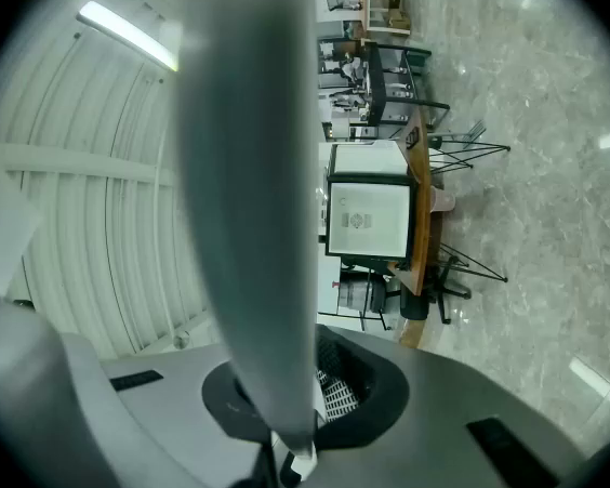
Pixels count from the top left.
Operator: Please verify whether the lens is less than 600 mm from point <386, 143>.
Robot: no
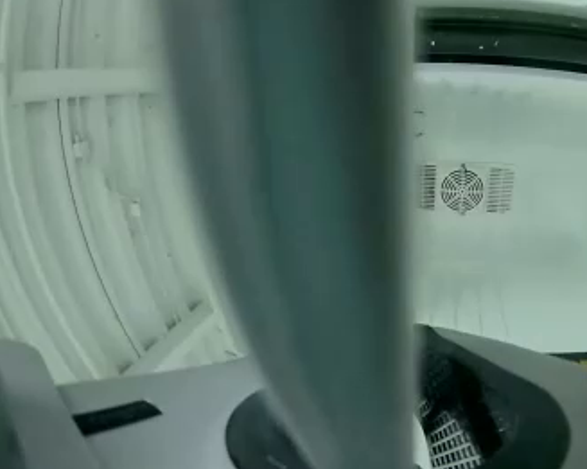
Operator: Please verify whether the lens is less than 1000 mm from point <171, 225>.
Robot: no
